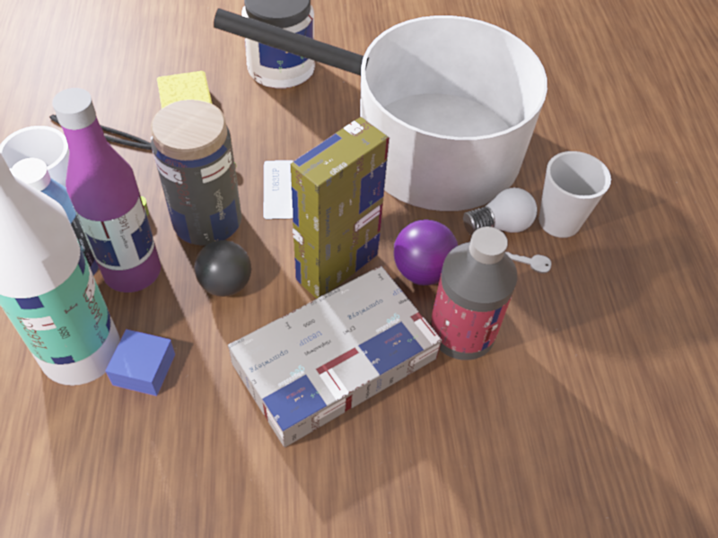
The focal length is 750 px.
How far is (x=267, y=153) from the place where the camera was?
2.916 feet

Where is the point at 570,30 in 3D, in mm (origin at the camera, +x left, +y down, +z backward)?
(-295, -332, -1047)

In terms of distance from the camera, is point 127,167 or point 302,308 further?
point 302,308

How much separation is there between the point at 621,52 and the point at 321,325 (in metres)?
0.61

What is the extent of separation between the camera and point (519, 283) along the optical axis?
2.606ft

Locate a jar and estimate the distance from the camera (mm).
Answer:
(197,170), 707 mm

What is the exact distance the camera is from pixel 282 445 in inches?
26.79

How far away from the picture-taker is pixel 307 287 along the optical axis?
0.77 metres

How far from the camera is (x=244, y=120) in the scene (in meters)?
0.92

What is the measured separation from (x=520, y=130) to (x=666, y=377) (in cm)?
28.6

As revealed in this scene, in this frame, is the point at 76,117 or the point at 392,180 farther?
the point at 392,180

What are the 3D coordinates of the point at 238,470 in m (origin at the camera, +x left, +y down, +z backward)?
(0.107, 0.178, -0.665)

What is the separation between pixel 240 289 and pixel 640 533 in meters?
0.43

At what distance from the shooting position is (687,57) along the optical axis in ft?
3.36

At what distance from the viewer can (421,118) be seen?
928 mm

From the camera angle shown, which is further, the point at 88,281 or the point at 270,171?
the point at 270,171

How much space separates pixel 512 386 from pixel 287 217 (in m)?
0.30

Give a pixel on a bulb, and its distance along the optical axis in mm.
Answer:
[503, 212], 800 mm

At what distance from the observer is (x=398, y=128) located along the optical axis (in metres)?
0.77

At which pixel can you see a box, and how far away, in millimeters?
(338, 205), 675 millimeters
